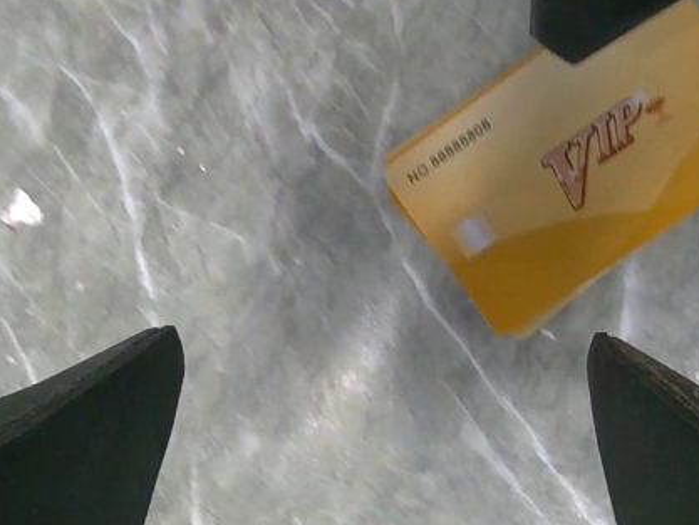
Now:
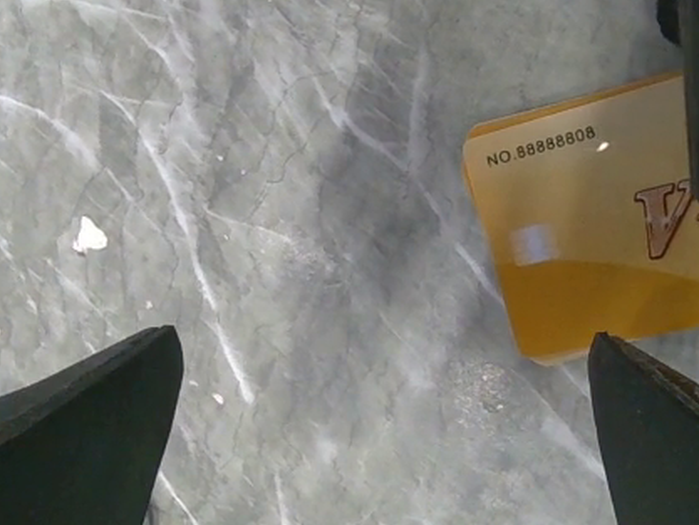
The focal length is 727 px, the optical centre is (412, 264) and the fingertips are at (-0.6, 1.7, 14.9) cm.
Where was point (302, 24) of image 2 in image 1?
[283, 38]
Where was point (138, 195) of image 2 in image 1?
[85, 175]
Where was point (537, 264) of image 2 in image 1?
[482, 250]
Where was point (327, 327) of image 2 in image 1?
[267, 326]
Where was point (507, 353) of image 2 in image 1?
[437, 361]
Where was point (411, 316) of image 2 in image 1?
[351, 321]
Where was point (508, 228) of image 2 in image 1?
[447, 229]
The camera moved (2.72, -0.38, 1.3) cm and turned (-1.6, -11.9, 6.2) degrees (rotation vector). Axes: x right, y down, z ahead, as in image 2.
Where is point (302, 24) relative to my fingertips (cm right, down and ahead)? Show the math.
In image 1: (283, 38)
Lens distortion: small
With the camera's turn undone = (283, 38) rotated by (1.6, 11.9, -6.2) degrees = (410, 27)
Parallax in x = 410 - 302 = 108 px
Pixels from centre = 410 - 412 = -2 px
Depth = (focal length * move right - pixels from centre * move ahead) / parallax = (727 * 2.72 - (-2) * 1.3) / 108 = (1977.44 - (-2.6)) / 108 = 1980.04 / 108 = 18.3 cm
Right of the camera = (x - centre x) * depth / focal length = (302 - 412) * 18.3 / 727 = -2.8 cm
Down from the camera = (y - centre y) * depth / focal length = (24 - 264) * 18.3 / 727 = -6.0 cm
Offset = (right, down, depth) - fingertips = (-2.8, -6.0, 18.3) - (-0.6, 1.7, 14.9) = (-2.2, -7.7, 3.4) cm
Between the fingers? no
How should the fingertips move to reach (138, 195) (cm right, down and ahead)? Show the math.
In image 1: (85, 175)
Lens distortion: small
With the camera's turn undone = (85, 175) rotated by (1.6, 11.9, -6.2) degrees = (244, 187)
Parallax in x = 244 - 138 = 106 px
Pixels from centre = 244 - 412 = -168 px
Depth = (focal length * move right - pixels from centre * move ahead) / parallax = (727 * 2.72 - (-168) * 1.3) / 106 = (1977.44 - (-218.4)) / 106 = 2195.84 / 106 = 20.7 cm
Right of the camera = (x - centre x) * depth / focal length = (138 - 412) * 20.7 / 727 = -7.8 cm
Down from the camera = (y - centre y) * depth / focal length = (195 - 264) * 20.7 / 727 = -2.0 cm
Offset = (right, down, depth) - fingertips = (-7.8, -2.0, 20.7) - (-0.6, 1.7, 14.9) = (-7.2, -3.7, 5.8) cm
Between the fingers? no
